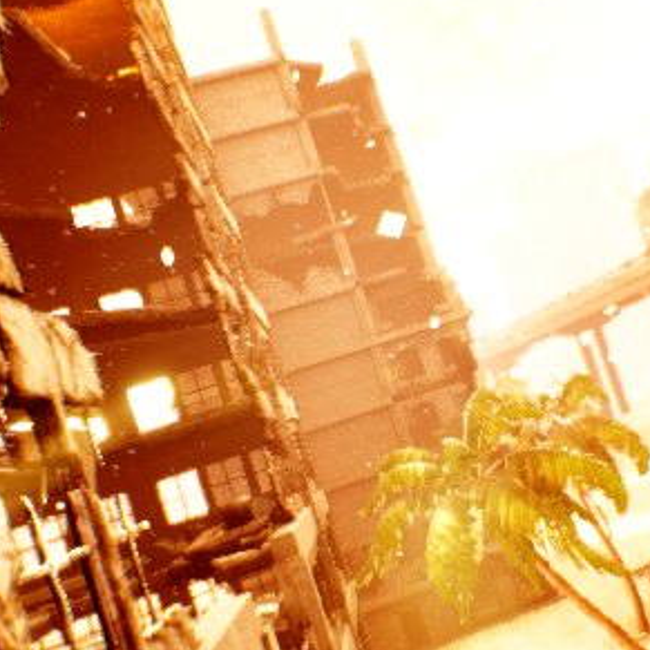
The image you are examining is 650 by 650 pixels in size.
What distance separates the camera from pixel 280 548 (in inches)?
515

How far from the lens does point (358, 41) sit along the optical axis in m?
44.4

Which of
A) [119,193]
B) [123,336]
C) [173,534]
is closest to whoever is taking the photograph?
[123,336]

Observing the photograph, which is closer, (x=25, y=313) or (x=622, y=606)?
(x=25, y=313)

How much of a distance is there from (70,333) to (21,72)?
13590 millimetres

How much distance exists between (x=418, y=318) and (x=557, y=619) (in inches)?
845

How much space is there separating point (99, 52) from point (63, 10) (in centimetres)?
225

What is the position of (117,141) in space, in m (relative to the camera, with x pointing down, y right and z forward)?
(-5.27, -5.76, 22.80)

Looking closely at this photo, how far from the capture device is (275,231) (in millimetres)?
45329

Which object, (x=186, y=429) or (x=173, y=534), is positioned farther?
(x=173, y=534)

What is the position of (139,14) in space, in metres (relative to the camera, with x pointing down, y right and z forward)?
(-7.11, -4.03, 18.08)

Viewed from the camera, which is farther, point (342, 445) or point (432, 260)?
point (432, 260)

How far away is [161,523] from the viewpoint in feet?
75.1

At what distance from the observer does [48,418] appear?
5.19 meters

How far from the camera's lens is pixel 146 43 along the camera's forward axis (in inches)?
694

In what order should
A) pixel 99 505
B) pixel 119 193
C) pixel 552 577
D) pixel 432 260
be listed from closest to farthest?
pixel 99 505
pixel 552 577
pixel 119 193
pixel 432 260

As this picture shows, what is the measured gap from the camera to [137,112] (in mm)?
21426

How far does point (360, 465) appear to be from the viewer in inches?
1419

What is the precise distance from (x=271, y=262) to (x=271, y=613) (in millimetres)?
30531

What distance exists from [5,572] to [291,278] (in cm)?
4137

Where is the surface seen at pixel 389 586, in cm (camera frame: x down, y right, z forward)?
(1308, 340, 3498)

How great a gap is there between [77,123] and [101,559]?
18180 millimetres

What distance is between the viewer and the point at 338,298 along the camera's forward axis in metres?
37.4
